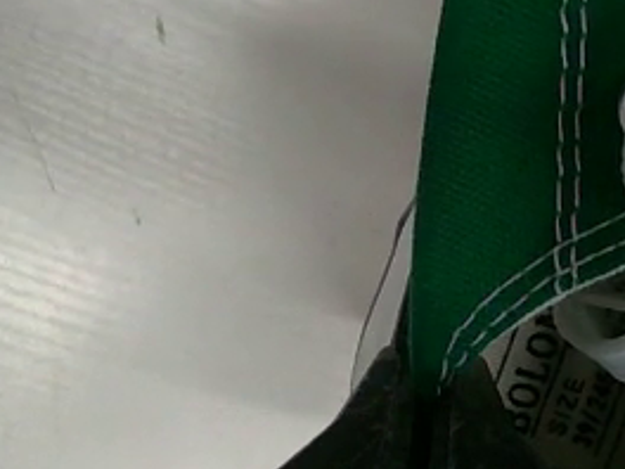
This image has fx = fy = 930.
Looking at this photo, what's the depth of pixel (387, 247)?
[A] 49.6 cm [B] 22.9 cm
[B] 22.9 cm
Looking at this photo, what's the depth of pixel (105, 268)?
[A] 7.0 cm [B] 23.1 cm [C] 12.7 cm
[B] 23.1 cm
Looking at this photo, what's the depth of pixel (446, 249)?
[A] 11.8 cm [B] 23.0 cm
[A] 11.8 cm
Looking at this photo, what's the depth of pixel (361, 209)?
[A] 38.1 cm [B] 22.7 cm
[B] 22.7 cm
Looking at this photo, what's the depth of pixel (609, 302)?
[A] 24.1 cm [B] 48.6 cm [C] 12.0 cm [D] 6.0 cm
[C] 12.0 cm
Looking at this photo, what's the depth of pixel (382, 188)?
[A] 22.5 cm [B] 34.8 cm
[A] 22.5 cm
